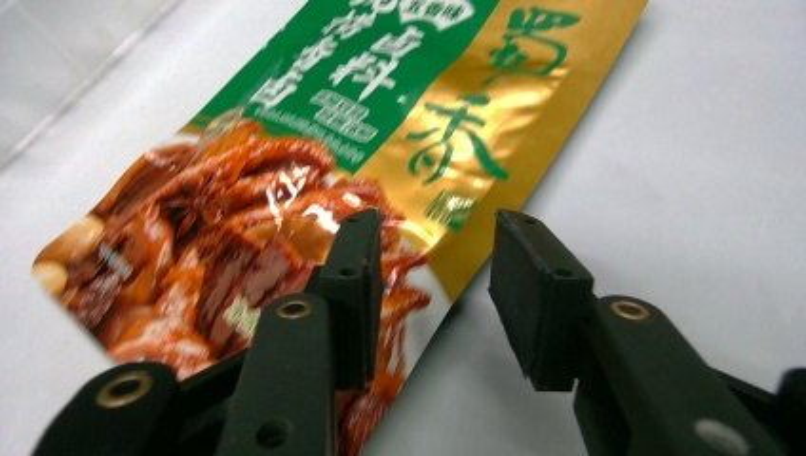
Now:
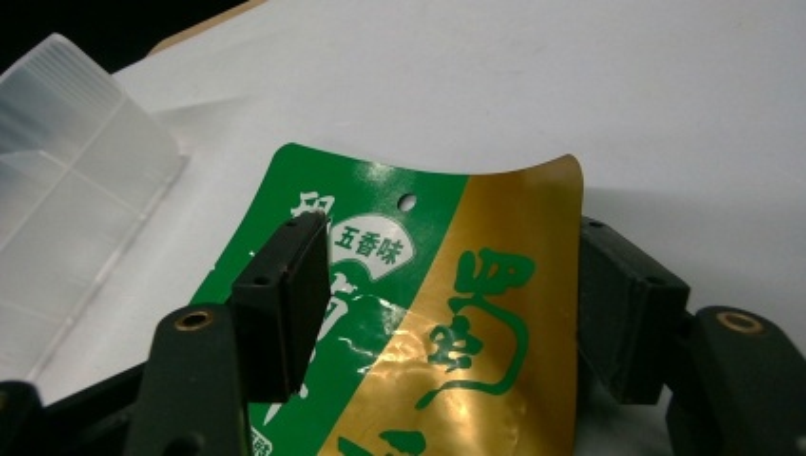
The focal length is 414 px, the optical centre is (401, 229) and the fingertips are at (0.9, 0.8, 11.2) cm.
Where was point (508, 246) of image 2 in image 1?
[557, 3]
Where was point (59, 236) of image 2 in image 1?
out of view
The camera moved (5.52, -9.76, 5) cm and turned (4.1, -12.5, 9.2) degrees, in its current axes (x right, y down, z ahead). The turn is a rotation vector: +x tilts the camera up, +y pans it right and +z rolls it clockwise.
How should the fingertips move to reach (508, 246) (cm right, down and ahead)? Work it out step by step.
Match in image 1: (557, 3)
Lens distortion: small
Without the rotation = (557, 3) rotated by (-4.1, 12.5, -9.2) degrees = (621, -11)
Disparity in y = -11 - 246 = -257 px
Pixels from centre = -11 - 229 = -240 px
Depth = (focal length × move down - pixels from centre × move ahead) / disparity = (414 × (-9.76) - (-240) × 5) / (-257) = (-4040.64 - (-1200)) / (-257) = -2840.64 / (-257) = 11.1 cm
Right of the camera = (x - centre x) × depth / focal length = (508 - 401) × 11.1 / 414 = 2.9 cm
Down from the camera = (y - centre y) × depth / focal length = (246 - 229) × 11.1 / 414 = 0.5 cm
Offset = (right, down, depth) - fingertips = (2.9, 0.5, 11.1) - (0.9, 0.8, 11.2) = (2.0, -0.3, -0.1) cm
Between the fingers? yes
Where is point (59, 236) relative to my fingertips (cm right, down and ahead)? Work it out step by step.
Match in image 1: out of view, so can't triangulate
Depth ≈ 22.8 cm
Right of the camera ≈ -19.0 cm
Down from the camera ≈ 0.4 cm
Offset = (right, down, depth) - fingertips = (-19.0, 0.4, 22.8) - (0.9, 0.8, 11.2) = (-19.9, -0.4, 11.6) cm
Between the fingers? no
